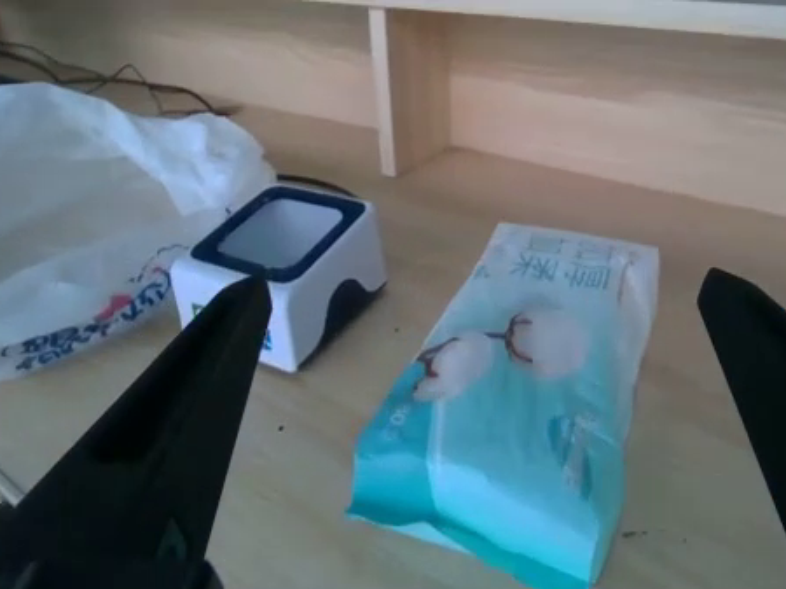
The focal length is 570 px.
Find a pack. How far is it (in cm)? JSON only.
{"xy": [512, 411], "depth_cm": 24.5}
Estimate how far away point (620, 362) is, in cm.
28.0
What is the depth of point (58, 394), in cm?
35.1
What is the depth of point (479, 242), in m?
0.484
